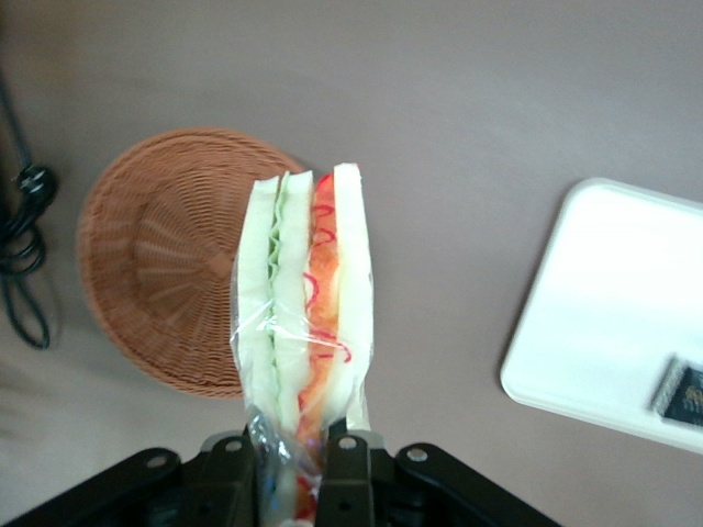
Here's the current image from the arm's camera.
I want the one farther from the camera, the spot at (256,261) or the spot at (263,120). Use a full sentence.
Measured from the camera, the farther of the spot at (256,261) and the spot at (263,120) is the spot at (263,120).
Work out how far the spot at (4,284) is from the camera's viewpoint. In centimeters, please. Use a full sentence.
Relative to the camera, the spot at (4,284) sits at a depth of 52.0 cm.
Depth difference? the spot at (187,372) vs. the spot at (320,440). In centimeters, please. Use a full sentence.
Measured from the camera, the spot at (187,372) sits behind the spot at (320,440) by 36.5 cm.
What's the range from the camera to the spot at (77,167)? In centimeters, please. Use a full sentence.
From the lens, the spot at (77,167) is about 48.8 cm away.
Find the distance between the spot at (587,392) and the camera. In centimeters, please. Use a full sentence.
From where the picture was taken, the spot at (587,392) is about 50.4 cm away.
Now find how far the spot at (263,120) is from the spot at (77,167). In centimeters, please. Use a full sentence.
The spot at (263,120) lies at a distance from the spot at (77,167) of about 22.7 cm.
